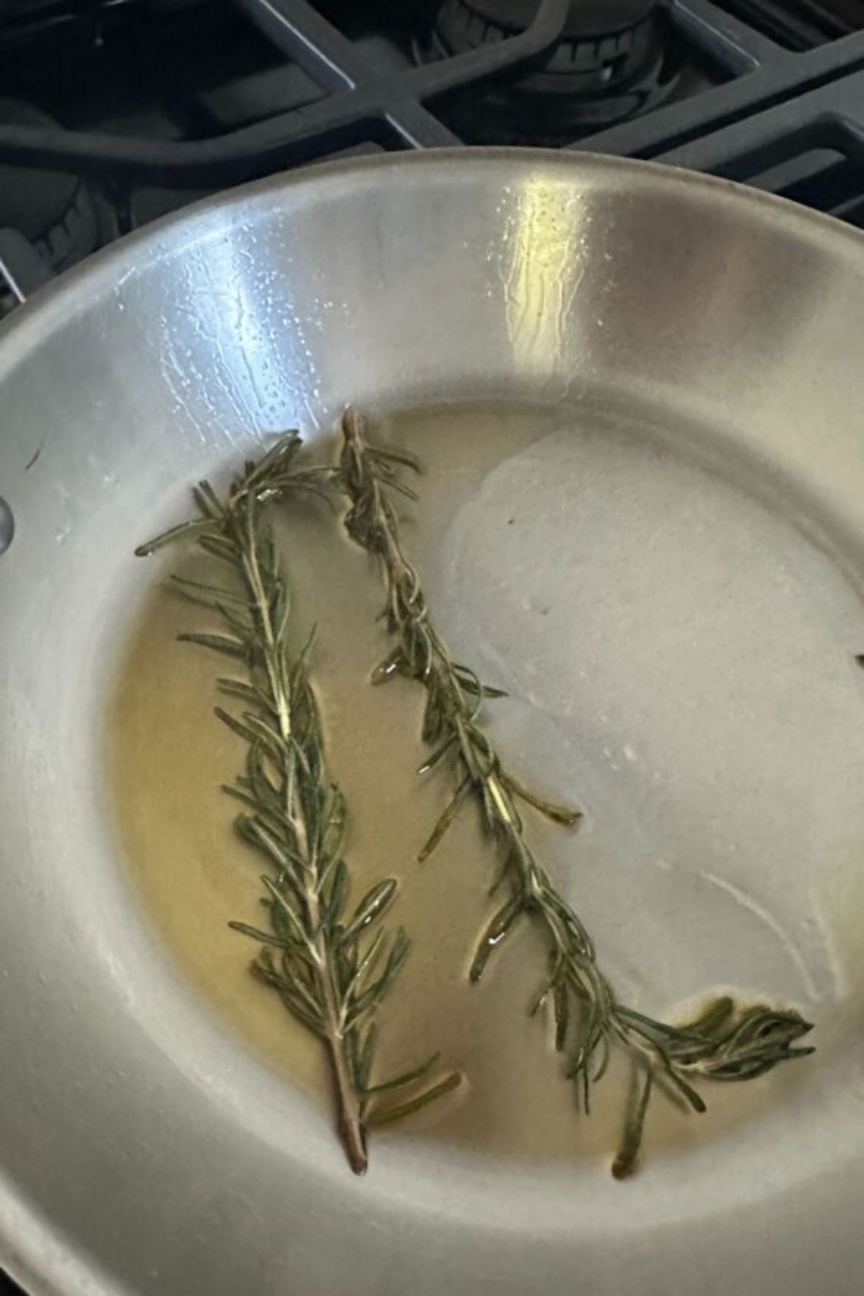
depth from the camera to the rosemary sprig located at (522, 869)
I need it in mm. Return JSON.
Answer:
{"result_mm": 337}
